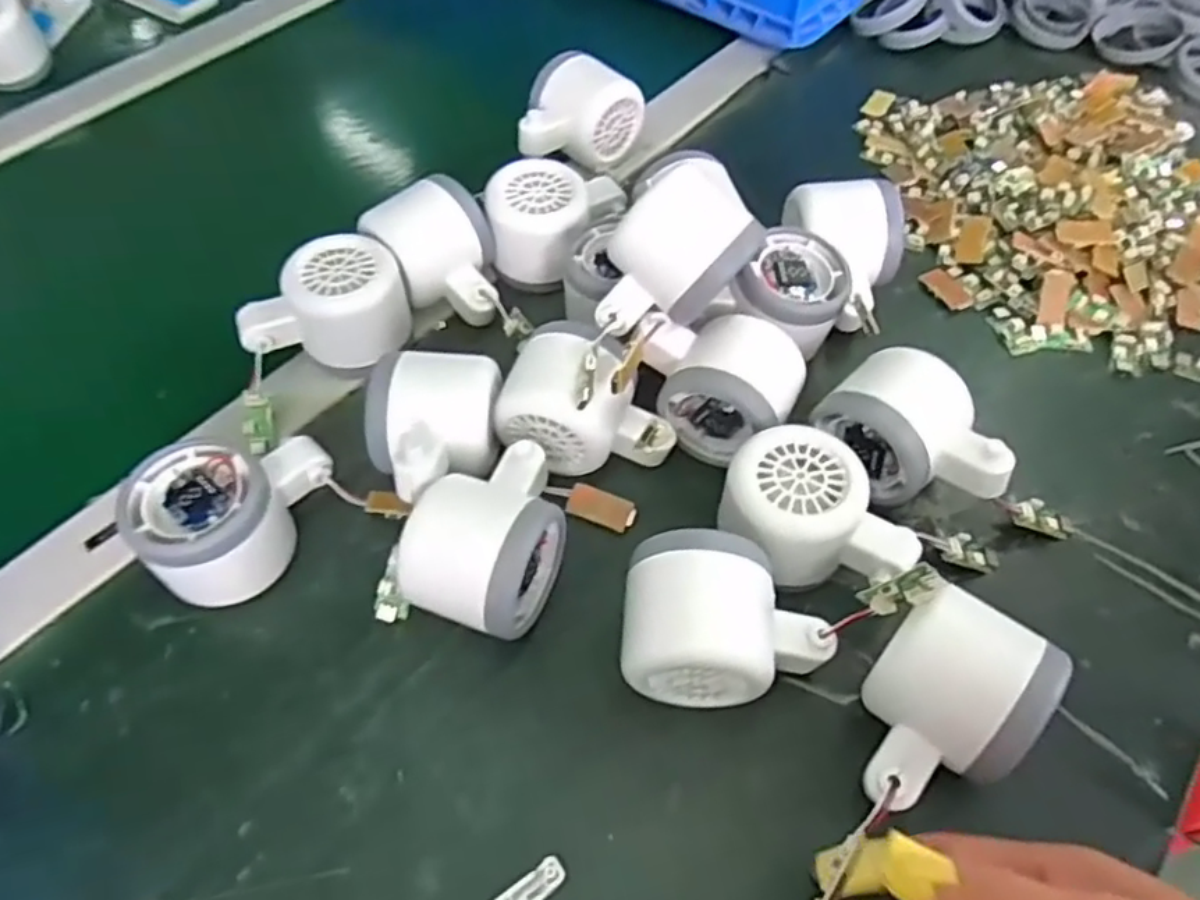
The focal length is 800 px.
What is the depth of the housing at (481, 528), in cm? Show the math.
Endpoints: (514, 443), (513, 640)
Physical size: about 8.5 cm
Apparent size = sqrt((514 - 513)^2 + (640 - 443)^2) = 197 px
Depth = focal length * physical size / apparent size = 800 * 8.5 / 197 = 34.5 cm
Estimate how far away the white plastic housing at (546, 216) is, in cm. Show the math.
Endpoints: (483, 205), (626, 205)
Physical size: about 8.3 cm
Apparent size = 626 - 483 = 143 px
Depth = focal length * physical size / apparent size = 800 * 8.3 / 143 = 46.4 cm
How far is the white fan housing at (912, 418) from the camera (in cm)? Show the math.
Endpoints: (878, 350), (992, 499)
Physical size: about 8.6 cm
Apparent size = sqrt((992 - 878)^2 + (499 - 350)^2) = 188 px
Depth = focal length * physical size / apparent size = 800 * 8.6 / 188 = 36.6 cm
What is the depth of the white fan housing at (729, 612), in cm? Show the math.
Endpoints: (620, 638), (838, 638)
Physical size: about 8.8 cm
Apparent size = 838 - 620 = 218 px
Depth = focal length * physical size / apparent size = 800 * 8.8 / 218 = 32.3 cm
